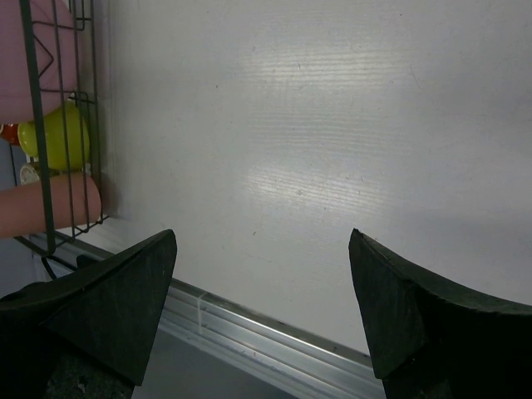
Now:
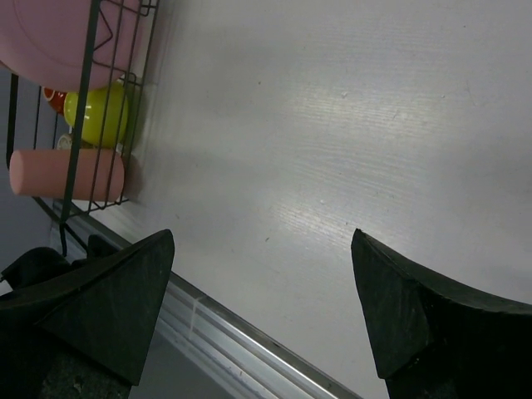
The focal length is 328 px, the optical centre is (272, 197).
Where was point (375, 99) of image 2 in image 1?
[330, 89]
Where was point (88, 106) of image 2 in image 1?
[46, 134]
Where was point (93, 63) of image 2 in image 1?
[41, 91]
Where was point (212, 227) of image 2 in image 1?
[199, 229]
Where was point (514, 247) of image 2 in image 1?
[471, 205]
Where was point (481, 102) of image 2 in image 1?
[425, 81]
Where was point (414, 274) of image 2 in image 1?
on the gripper
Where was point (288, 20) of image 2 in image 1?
[233, 19]
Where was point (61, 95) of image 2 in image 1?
[11, 125]
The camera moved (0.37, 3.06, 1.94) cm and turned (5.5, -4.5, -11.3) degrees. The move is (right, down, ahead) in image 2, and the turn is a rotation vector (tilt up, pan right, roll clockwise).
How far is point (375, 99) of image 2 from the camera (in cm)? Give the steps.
In image 1: (330, 89)
Lens distortion: small
Corrected for the turn = (330, 89) rotated by (-5.5, 4.5, 11.3) degrees = (372, 137)
Shift in y = 137 − 99 = 38 px
Pixels from centre = 137 − 197 = -60 px
Depth = (focal length × move down − pixels from centre × move ahead) ÷ shift = (328 × 3.06 − (-60) × 1.94) ÷ 38 = (1003.68 − (-116.4)) ÷ 38 = 1120.08 ÷ 38 = 29.5 cm
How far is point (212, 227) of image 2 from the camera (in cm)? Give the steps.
In image 1: (199, 229)
Lens distortion: small
Corrected for the turn = (199, 229) rotated by (-5.5, 4.5, 11.3) degrees = (217, 248)
Shift in y = 248 − 227 = 21 px
Pixels from centre = 248 − 197 = 51 px
Depth = (focal length × move down − pixels from centre × move ahead) ÷ shift = (328 × 3.06 − 51 × 1.94) ÷ 21 = (1003.68 − 98.94) ÷ 21 = 904.74 ÷ 21 = 43.1 cm
